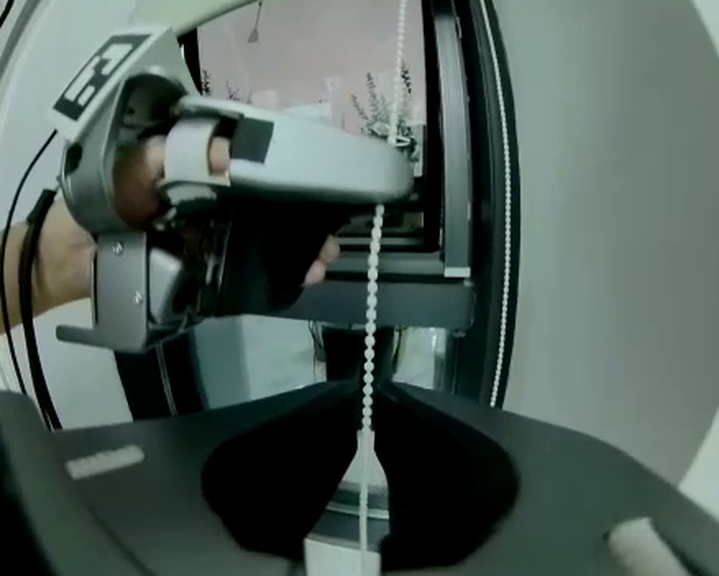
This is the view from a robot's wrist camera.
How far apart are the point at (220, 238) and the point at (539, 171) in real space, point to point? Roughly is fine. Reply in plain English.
The point at (220, 238) and the point at (539, 171) are 11 inches apart.
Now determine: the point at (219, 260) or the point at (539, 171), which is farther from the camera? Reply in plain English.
As for the point at (219, 260) and the point at (539, 171), the farther away is the point at (539, 171).
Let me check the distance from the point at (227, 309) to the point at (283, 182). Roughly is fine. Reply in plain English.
The distance separating the point at (227, 309) and the point at (283, 182) is roughly 3 inches.
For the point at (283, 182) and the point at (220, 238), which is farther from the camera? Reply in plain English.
Of the two, the point at (283, 182) and the point at (220, 238), the farther is the point at (220, 238).
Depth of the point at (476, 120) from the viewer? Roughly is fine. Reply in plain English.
The camera depth at the point at (476, 120) is 10 inches.
